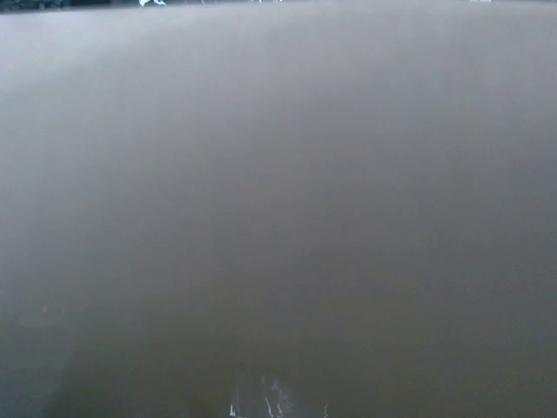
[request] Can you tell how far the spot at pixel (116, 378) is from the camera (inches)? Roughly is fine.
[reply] ~2 inches
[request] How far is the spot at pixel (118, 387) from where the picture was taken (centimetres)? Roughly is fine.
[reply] ~5 centimetres
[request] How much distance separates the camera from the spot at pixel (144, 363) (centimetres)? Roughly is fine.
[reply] ~5 centimetres
